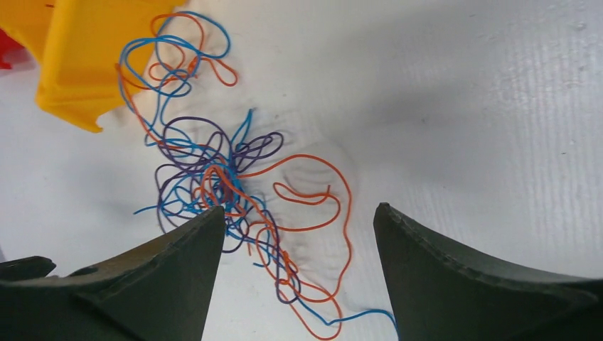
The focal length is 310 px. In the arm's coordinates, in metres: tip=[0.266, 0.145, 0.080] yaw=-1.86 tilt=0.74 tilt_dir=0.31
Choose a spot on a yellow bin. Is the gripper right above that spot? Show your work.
Yellow bin: pixel (74, 32)
Spot straight below the gripper: (343, 170)
Gap right in the picture ≈ -0.153 m
Gap up in the picture ≈ 0.087 m
Picture right, in the arm's axes = (cos(yaw), sin(yaw)) = (cos(-1.86), sin(-1.86)) = (-0.285, -0.958)
Picture up, in the arm's axes = (-sin(yaw), cos(yaw)) = (0.958, -0.285)
Move = gap right · picture right + gap up · picture up = -0.153 · (-0.285, -0.958) + 0.087 · (0.958, -0.285) = (0.127, 0.122) m
New position = tip + move = (0.266, 0.145) + (0.127, 0.122) = (0.393, 0.267) m
Length of the move = √(0.127² + 0.122²) = 0.176 m
Lined up (within 0.02 m)? 0.176 ≥ 0.02, so no
